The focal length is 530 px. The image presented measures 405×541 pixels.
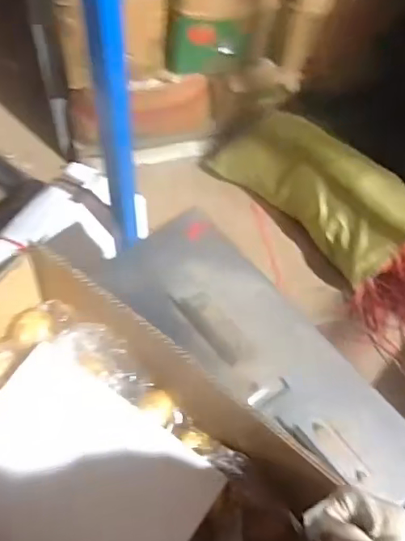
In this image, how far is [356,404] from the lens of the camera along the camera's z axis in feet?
2.48

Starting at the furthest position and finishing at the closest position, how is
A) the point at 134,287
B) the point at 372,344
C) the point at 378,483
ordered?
the point at 372,344 > the point at 134,287 > the point at 378,483

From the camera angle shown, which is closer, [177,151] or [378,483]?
[378,483]

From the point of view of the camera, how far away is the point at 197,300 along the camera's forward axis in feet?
2.77

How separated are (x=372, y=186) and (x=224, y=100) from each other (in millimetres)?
569

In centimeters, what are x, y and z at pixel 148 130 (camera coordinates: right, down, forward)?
(-19.4, -46.3, 191.7)

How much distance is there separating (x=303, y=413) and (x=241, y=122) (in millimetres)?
1315

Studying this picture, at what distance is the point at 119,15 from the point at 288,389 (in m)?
0.65

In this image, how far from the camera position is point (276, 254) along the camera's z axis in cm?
181.2

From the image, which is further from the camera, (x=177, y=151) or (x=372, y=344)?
(x=177, y=151)

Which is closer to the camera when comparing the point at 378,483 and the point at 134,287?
the point at 378,483

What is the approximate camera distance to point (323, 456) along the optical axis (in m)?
0.72

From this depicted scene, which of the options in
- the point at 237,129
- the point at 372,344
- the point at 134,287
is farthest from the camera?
the point at 237,129

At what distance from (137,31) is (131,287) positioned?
95.3cm

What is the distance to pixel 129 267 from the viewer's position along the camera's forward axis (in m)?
0.90

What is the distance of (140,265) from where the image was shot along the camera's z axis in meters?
0.89

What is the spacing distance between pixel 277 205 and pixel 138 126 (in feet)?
1.81

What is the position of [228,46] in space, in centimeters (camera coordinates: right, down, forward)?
(7.1, -64.4, 169.1)

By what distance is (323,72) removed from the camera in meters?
1.75

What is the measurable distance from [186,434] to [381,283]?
1269mm

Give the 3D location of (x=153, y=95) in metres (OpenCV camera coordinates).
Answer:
(-0.165, -0.551, 1.833)

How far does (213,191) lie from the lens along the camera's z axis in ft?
6.37

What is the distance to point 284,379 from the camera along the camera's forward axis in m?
0.79
